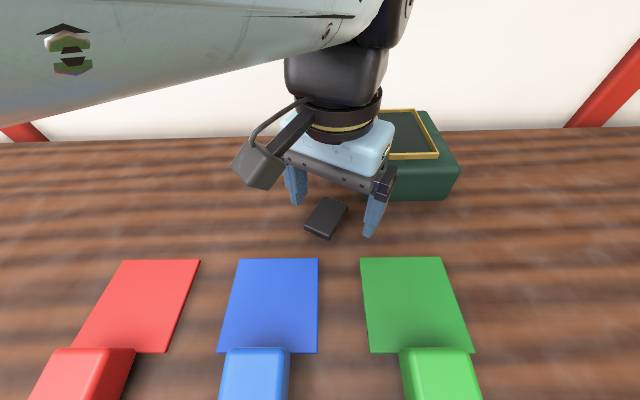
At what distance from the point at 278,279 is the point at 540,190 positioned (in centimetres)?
41.1

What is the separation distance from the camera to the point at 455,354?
0.598 ft

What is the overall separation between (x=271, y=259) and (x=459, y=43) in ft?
1.476

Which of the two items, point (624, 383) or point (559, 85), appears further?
point (559, 85)

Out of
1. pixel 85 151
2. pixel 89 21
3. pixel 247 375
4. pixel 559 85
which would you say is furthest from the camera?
pixel 85 151

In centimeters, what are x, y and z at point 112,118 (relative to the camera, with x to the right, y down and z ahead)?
(-43.7, -17.2, 48.1)

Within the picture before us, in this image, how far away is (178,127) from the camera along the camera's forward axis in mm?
496

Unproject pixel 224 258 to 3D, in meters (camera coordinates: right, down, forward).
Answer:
(-0.123, 0.075, 0.294)

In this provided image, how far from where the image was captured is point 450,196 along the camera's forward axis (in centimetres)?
35.0

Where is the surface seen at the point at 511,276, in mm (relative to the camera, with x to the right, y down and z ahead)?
(223, 89, 267)

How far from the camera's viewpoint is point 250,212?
0.343 metres

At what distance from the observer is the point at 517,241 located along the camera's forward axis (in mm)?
296

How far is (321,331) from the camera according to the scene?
0.775 feet

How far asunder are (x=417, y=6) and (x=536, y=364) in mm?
463

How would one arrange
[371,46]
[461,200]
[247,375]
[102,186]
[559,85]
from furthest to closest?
[559,85], [102,186], [461,200], [247,375], [371,46]

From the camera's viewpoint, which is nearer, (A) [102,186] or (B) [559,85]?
(A) [102,186]

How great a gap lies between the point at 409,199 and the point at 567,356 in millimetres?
217

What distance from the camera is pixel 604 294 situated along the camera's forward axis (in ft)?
0.821

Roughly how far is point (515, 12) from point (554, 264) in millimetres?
368

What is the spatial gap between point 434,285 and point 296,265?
16.0 centimetres

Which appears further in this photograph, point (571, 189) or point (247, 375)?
point (571, 189)

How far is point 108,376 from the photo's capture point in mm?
193

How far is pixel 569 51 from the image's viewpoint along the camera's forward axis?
1.259 ft
